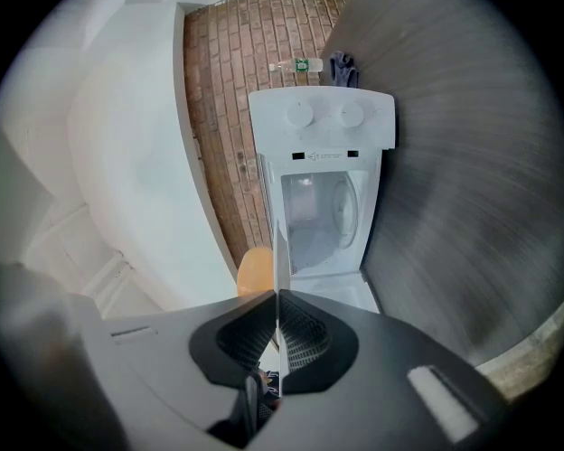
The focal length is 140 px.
What is the direct line distance between the spot at x=169, y=277 and the spot at x=267, y=127? (in cm) Digits only.

147.8

The spot at x=267, y=127: less than 8 centimetres from camera? True or false?

false

What's the length of the vector from the spot at x=284, y=112 to the spot at x=359, y=176? (in cm) Digits only.

20.4

What depth would a depth sensor at the camera report for the spot at x=359, y=176? (in cm) Digits only.

26.5

Tell me how far into the scene the spot at x=166, y=305 sits, measured from the camera. (in cm) Digits only.

141.7

Find the distance between the spot at x=406, y=250 and the camera. (in cm) Digits only.

19.5

